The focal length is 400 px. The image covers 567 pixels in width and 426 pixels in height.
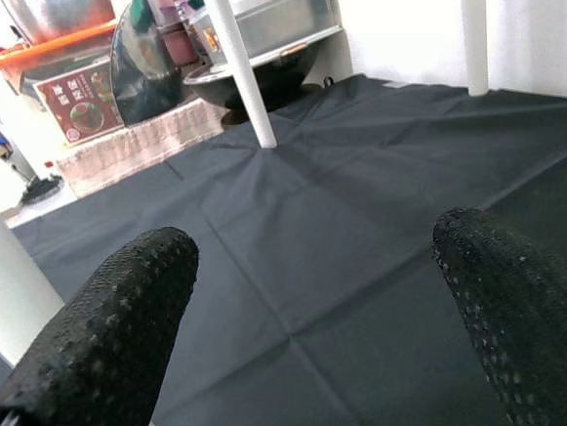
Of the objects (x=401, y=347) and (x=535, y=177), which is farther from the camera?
(x=535, y=177)

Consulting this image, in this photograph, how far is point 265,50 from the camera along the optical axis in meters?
0.866

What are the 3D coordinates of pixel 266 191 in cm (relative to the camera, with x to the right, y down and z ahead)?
(-2.1, -2.7, 51.2)

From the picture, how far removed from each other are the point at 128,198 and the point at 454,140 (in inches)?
18.93

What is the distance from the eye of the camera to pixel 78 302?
6.8 cm

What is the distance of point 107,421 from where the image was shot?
6.2 centimetres

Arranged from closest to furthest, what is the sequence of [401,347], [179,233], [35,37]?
1. [179,233]
2. [401,347]
3. [35,37]

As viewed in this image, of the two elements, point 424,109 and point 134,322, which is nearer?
point 134,322

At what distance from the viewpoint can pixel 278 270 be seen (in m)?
0.368

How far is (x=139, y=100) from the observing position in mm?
1125

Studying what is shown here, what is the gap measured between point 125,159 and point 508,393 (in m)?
1.187

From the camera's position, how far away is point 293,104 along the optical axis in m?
0.822

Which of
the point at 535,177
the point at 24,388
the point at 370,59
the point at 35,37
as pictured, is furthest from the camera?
the point at 35,37

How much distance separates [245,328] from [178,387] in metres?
0.064

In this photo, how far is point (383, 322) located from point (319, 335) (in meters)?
0.046

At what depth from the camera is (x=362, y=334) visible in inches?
10.91

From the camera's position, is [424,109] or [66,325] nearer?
[66,325]

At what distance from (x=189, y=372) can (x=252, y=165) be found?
36.6 cm

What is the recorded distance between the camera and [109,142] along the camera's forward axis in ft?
3.644

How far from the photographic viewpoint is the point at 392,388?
0.236 m

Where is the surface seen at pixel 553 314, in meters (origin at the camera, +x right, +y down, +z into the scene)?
(0.043, 0.016, 0.062)

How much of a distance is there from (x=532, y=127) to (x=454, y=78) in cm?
21.3

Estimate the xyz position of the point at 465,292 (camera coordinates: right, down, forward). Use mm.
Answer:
(39, 17, 85)
